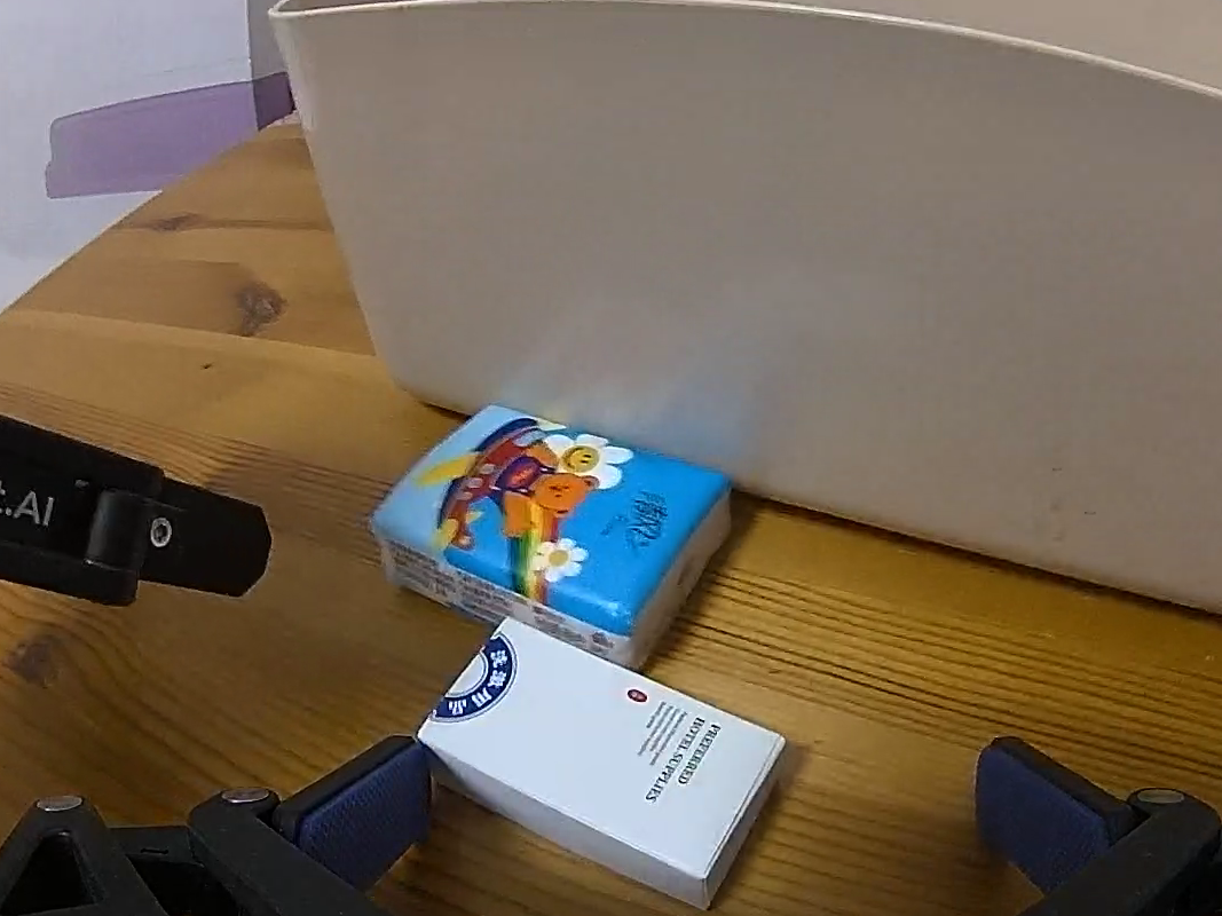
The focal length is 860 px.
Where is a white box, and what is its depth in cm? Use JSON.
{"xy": [609, 767], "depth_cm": 13.9}
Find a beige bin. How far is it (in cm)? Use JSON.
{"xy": [896, 258], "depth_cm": 13.0}
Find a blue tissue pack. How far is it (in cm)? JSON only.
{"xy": [552, 527], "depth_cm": 16.7}
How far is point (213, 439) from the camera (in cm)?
22.4
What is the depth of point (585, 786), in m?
0.137
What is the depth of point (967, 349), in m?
0.139
